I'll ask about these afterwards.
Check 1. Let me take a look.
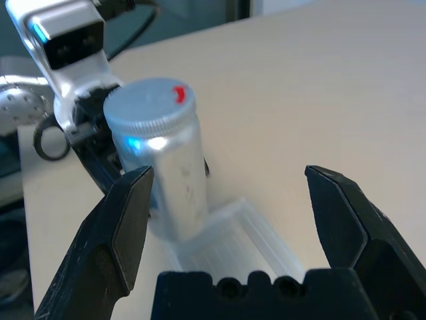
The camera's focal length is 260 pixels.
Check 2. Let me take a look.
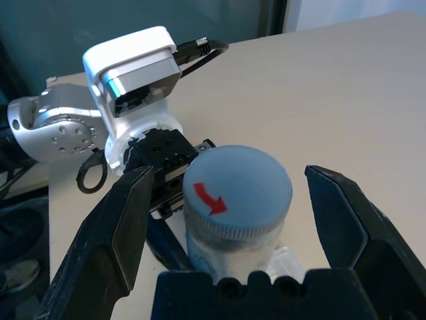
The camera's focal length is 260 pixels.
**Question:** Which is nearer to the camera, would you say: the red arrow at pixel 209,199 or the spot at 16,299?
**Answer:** red arrow at pixel 209,199

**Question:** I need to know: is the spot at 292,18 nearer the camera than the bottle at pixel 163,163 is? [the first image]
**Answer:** no

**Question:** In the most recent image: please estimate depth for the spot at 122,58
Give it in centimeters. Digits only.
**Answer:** 14

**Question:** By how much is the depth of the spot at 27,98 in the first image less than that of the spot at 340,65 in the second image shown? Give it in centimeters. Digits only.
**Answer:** 41

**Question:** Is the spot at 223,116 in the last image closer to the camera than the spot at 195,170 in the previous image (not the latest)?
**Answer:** no

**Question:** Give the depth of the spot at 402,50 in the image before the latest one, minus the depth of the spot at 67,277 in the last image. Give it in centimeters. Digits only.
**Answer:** 54

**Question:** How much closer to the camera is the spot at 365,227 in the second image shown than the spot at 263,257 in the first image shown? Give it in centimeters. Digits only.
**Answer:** 21

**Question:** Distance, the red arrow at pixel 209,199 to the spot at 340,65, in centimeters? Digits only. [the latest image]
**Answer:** 69

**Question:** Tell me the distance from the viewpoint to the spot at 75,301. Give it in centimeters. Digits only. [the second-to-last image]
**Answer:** 7

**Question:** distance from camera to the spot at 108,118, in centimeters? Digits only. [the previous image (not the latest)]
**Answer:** 15

